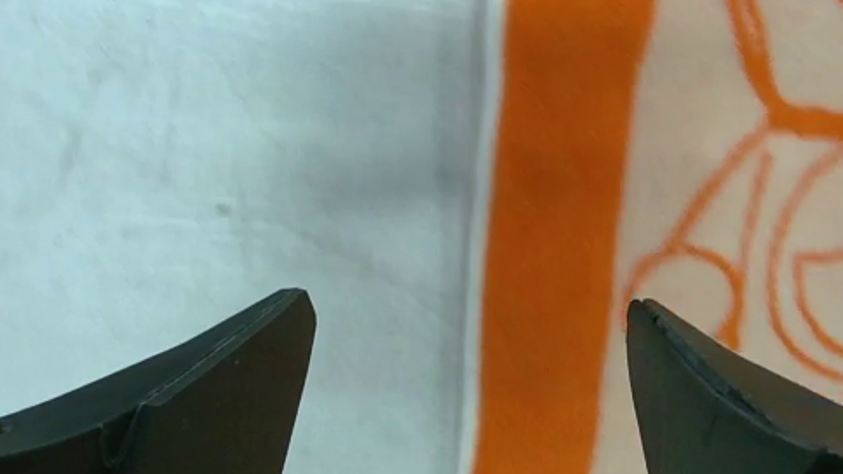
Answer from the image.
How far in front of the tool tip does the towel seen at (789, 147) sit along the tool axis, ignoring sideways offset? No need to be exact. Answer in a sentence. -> Along the gripper's pointing direction, the towel seen at (789, 147) lies ahead of the fingertips by 10 centimeters.
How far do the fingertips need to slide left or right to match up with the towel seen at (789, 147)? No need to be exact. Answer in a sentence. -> The lateral move that lines the hand up with the towel seen at (789, 147) is 11 centimeters to the right.
